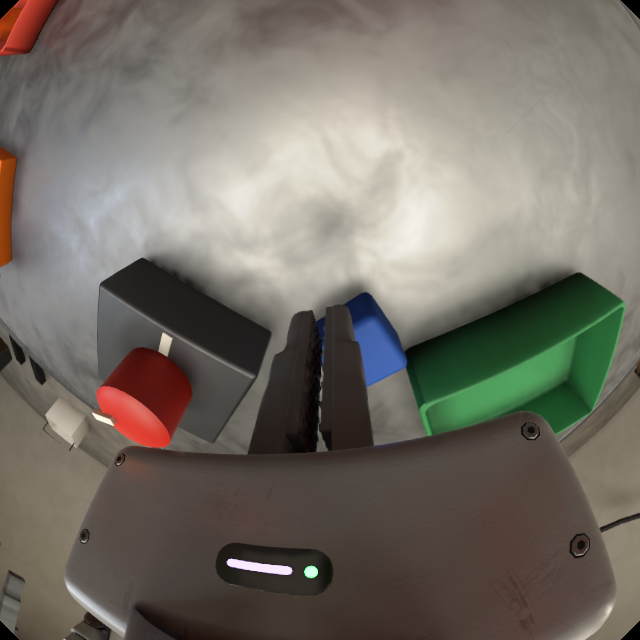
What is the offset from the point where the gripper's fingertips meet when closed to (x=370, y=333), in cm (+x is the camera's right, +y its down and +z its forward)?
(3.0, 1.4, 2.5)

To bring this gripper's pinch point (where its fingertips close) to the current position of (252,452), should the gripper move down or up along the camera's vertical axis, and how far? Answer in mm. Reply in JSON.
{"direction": "down", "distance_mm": 40}

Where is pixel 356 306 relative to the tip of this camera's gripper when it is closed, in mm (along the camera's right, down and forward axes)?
(24, -4, 42)

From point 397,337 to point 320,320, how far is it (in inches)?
2.47

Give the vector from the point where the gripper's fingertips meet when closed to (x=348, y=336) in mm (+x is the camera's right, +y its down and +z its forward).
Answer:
(8, 12, -45)

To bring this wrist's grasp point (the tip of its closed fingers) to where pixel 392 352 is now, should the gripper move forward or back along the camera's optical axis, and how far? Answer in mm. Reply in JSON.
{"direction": "forward", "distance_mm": 32}

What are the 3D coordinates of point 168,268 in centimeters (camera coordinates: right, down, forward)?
(-13.1, -4.5, 20.0)

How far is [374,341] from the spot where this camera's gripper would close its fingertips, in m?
0.05

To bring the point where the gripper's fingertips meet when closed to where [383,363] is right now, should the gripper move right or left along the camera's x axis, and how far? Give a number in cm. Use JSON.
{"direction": "right", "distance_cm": 4.3}

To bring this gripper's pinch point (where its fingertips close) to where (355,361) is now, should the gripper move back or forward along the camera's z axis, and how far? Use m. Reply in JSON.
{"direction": "back", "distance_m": 0.061}

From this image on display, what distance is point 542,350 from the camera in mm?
145

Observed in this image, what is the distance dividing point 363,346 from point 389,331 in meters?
0.02

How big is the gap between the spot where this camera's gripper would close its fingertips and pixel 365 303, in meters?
0.05

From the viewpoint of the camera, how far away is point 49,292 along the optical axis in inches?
8.54

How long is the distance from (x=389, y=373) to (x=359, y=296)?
6.2 centimetres

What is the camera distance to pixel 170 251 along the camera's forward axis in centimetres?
19.2

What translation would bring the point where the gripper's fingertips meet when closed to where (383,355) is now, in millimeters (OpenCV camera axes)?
(42, 30, 33)

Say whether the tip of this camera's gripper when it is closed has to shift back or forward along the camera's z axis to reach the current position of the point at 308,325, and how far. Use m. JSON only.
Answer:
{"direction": "back", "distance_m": 0.033}

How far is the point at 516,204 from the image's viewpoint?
0.515ft

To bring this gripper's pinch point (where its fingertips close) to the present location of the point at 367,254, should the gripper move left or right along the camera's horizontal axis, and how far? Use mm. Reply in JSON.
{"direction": "right", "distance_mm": 32}
